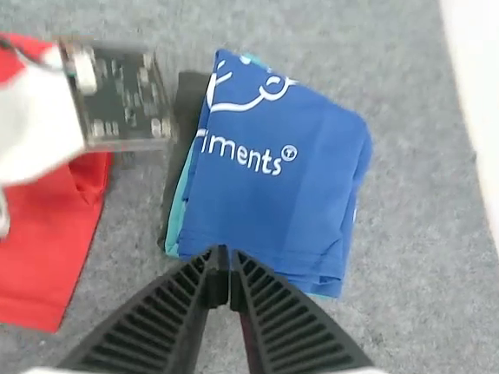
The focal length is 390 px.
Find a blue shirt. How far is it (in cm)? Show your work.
Position in the image: (273, 185)
Endpoints: (189, 149), (356, 196)
Span in the image = sqrt((356 - 189)^2 + (196 - 149)^2) = 173 px
Physical span ≈ 14.0 cm
Distance = focal length * physical span / span in the image = 390 * 14.0 / 173 = 31.6 cm
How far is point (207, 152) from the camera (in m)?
0.287
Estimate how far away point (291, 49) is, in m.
0.418
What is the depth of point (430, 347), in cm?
39.3
